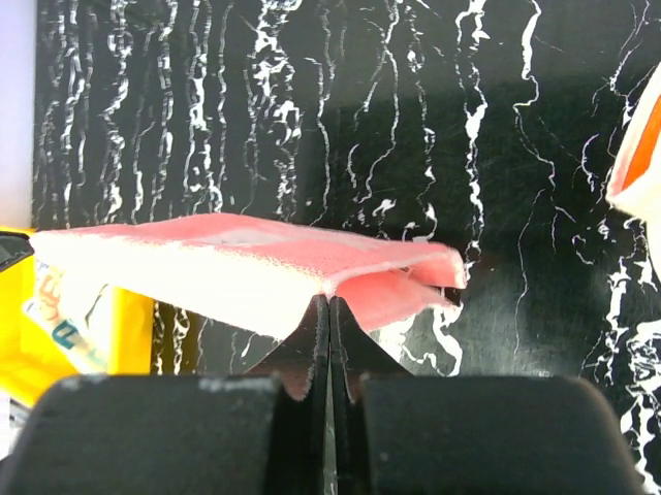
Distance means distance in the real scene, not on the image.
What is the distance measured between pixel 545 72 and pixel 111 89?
551 millimetres

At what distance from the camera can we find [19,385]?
603 millimetres

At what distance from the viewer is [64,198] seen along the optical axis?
627mm

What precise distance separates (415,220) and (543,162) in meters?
0.11

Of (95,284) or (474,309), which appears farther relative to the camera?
(95,284)

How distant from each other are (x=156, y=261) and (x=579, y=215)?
0.28 metres

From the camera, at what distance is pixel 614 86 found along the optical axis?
0.28 metres

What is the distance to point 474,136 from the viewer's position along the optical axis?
12.81 inches

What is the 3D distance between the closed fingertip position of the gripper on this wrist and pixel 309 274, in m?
0.01

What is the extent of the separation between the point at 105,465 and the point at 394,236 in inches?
13.35

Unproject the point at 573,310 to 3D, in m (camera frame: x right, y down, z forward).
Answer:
(0.175, 0.043, 0.293)

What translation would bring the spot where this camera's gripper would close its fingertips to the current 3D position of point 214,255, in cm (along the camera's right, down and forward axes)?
(-5.3, -1.8, 3.6)

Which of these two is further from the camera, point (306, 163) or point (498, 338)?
point (306, 163)

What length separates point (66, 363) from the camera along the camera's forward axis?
0.62 metres

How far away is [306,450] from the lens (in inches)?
2.28

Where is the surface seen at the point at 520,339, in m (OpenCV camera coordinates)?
(0.143, 0.068, 0.311)

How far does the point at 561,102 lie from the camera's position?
0.967ft

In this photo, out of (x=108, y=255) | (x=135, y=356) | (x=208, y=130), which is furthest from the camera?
(x=135, y=356)

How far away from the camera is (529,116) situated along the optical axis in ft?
1.00

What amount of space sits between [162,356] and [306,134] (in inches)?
13.30

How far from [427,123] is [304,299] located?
0.806 ft

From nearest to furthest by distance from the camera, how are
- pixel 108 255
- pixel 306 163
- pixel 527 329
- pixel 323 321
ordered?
pixel 323 321 < pixel 108 255 < pixel 527 329 < pixel 306 163

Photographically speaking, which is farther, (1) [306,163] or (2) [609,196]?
(1) [306,163]

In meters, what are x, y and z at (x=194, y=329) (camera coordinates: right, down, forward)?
(-0.170, 0.094, 0.489)

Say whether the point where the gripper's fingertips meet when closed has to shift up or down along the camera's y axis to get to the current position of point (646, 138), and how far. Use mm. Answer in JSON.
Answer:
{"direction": "up", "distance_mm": 74}

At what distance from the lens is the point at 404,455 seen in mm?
30

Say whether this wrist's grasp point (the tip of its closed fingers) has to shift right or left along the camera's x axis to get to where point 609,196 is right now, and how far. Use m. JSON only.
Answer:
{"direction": "right", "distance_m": 0.136}
